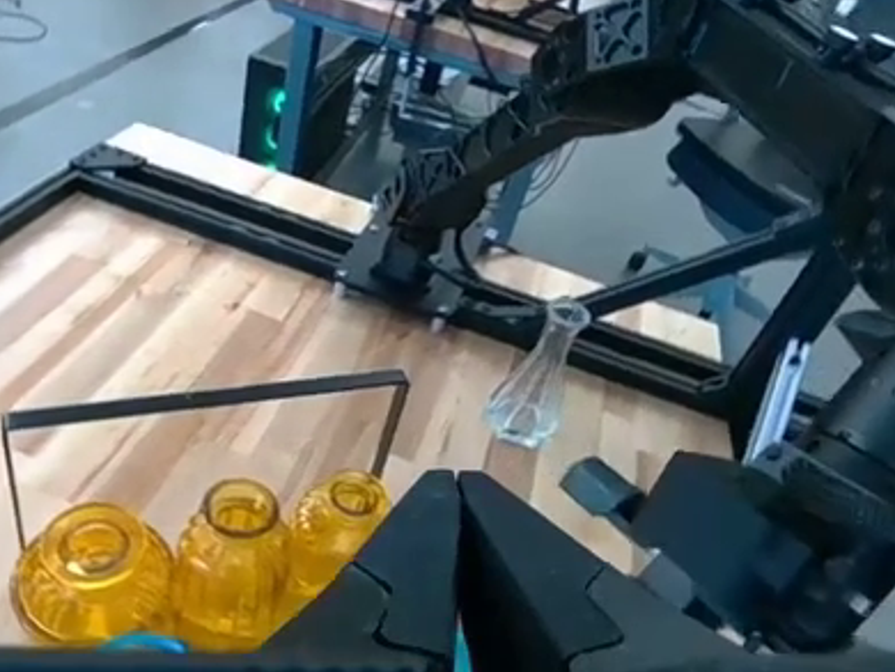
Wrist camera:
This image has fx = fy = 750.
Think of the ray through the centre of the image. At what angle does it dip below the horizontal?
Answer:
36°.
